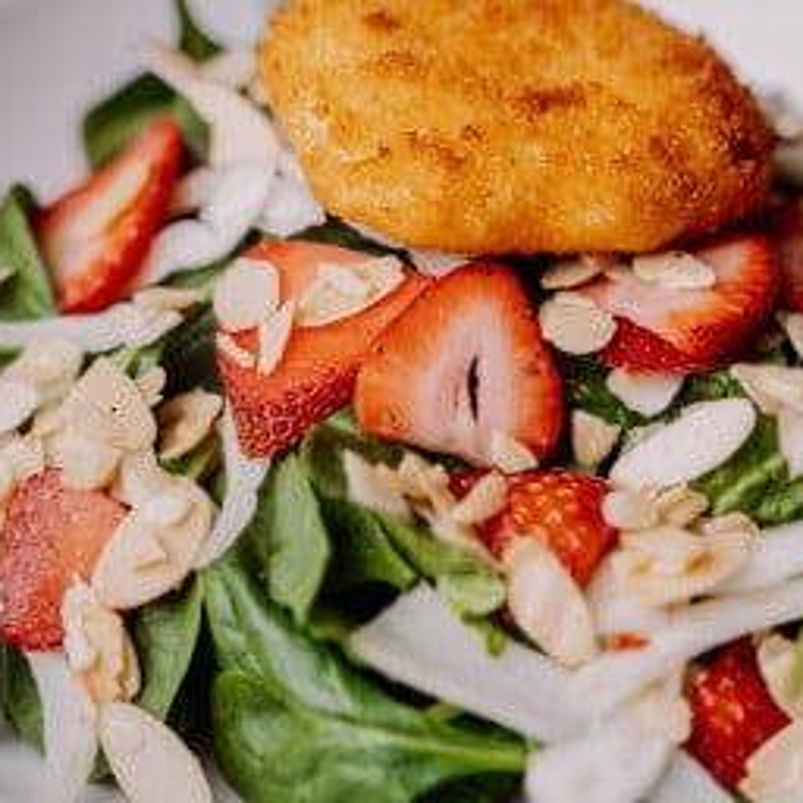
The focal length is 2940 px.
Operator: The sliced almond near (x=547, y=603) and the red strawberry piece near (x=305, y=352): distance, in centimetres? Roughly is fine. Say it as you would aloud.
Robot: five centimetres
Operator: How far away does the toasted almond flake near (x=688, y=443) sit from the point where this was shot, in centimetres? Roughly is fine. Say it as you would aloud.
Robot: thirty-seven centimetres
Operator: What is the distance between the camera and the white onion sliver near (x=719, y=628), in centimetres? Roughly is fine. Say it as you would aloud.
Robot: thirty-five centimetres
Operator: Give the depth of the sliced almond near (x=547, y=603) relative to the camera. Give it in centimetres. Roughly is fine. Say it as you would aloud.
Robot: thirty-five centimetres
Operator: If I'm looking through this camera, how far away is the green leaf near (x=290, y=537), in centimetres? Roughly is fine. Say it as you would aloud.
Robot: thirty-six centimetres
